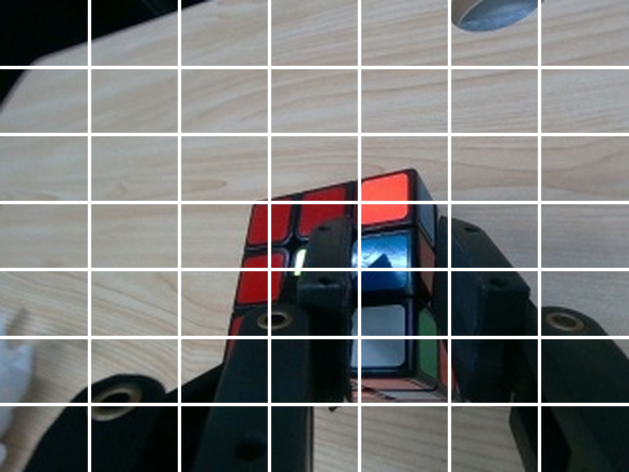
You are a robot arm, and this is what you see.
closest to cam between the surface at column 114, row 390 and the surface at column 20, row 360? The surface at column 114, row 390
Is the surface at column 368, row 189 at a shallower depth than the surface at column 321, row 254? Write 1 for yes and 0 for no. 0
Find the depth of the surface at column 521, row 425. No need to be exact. 7 centimetres
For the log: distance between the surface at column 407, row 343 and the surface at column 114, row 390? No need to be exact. 5 centimetres
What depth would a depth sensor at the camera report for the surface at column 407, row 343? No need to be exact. 8 centimetres
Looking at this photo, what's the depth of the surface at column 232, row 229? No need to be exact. 23 centimetres
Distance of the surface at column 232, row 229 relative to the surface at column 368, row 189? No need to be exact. 13 centimetres
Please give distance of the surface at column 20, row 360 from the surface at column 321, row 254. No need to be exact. 25 centimetres
